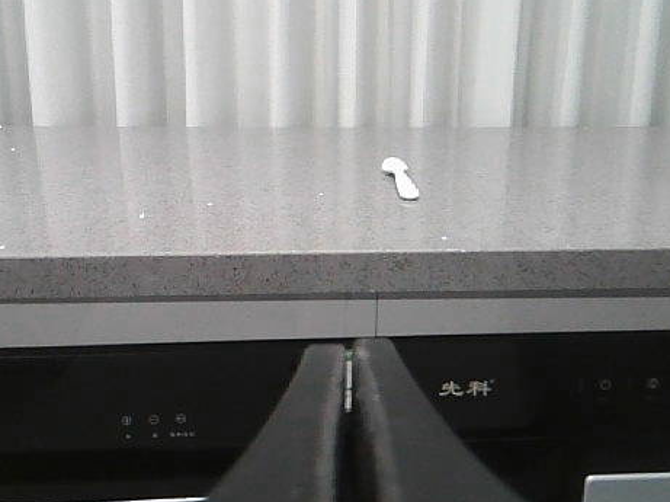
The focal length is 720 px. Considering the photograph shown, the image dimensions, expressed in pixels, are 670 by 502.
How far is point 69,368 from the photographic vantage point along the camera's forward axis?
0.656m

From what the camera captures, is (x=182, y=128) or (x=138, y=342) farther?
(x=182, y=128)

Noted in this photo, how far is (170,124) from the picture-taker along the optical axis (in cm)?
126.1

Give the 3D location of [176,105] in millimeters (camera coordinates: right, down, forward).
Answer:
(-275, -253, 1245)

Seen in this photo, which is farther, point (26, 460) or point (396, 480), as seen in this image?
point (26, 460)

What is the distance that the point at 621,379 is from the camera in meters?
0.696

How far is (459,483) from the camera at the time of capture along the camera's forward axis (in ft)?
0.255

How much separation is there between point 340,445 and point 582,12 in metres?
1.240

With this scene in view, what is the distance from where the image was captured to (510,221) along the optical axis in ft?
2.339

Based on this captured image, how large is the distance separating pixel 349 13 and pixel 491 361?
703mm

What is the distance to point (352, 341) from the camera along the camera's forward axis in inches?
25.76

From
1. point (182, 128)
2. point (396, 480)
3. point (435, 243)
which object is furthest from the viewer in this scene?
point (182, 128)

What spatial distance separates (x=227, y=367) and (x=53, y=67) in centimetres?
77.4

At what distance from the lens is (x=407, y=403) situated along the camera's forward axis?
0.096 m

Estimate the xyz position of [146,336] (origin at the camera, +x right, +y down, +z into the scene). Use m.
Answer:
(-0.168, 0.076, 0.650)

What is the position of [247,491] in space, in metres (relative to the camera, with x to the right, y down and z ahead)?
(-0.009, 0.025, 0.077)

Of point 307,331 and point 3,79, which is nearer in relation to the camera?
point 307,331

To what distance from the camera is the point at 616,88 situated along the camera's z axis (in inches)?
49.59

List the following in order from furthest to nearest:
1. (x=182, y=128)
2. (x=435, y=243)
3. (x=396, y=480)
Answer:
1. (x=182, y=128)
2. (x=435, y=243)
3. (x=396, y=480)

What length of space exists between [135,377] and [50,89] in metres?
0.733

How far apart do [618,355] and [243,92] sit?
797 mm

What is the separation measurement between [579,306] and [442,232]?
0.141 m

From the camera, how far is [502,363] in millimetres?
684
